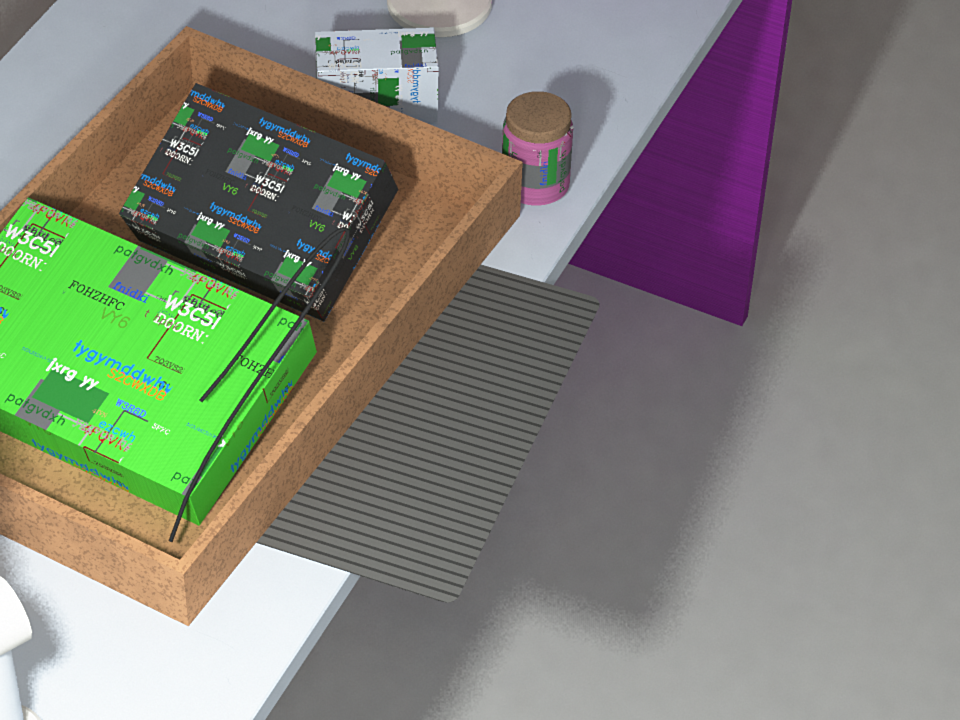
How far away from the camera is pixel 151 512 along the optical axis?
2.41 metres

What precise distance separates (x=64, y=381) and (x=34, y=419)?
0.152 ft

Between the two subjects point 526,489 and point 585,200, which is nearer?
point 585,200

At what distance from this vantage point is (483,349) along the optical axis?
8.412 feet

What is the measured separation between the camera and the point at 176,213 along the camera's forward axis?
8.461 ft

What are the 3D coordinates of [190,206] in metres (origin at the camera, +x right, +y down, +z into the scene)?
(-0.281, -0.149, 2.579)

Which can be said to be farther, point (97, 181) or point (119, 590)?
point (97, 181)

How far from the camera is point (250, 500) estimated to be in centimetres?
234.7

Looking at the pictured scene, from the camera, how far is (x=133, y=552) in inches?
90.41

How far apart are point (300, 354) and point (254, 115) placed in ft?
0.92

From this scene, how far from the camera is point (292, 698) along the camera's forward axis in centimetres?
311.8

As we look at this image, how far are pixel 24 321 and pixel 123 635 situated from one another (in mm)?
334

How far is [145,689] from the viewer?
90.00 inches

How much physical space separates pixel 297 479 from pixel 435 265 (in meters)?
0.26

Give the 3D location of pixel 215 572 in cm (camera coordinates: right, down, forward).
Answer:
(-23.3, 18.7, 233.9)

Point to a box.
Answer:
(134,360)

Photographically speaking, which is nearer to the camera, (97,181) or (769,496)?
(97,181)

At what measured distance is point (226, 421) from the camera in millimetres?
2370
